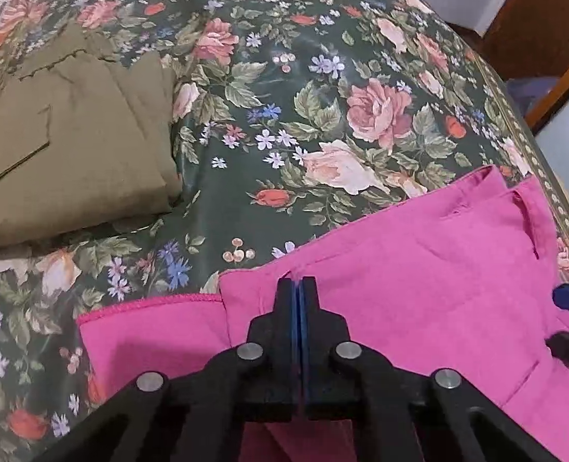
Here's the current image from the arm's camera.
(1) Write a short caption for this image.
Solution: Gripper over cloths on flowered fabric
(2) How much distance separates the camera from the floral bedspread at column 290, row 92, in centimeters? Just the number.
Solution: 23.7
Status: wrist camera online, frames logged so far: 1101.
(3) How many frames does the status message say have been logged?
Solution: The status message says 1101 frames have been logged.
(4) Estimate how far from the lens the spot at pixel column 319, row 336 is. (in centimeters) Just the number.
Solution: 8.5
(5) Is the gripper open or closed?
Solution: It looks closed or nearly closed.
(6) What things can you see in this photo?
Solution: There is a pink cloth, a folded tan or olive cloth, a dark flowered fabric underneath them, and the black gripper.
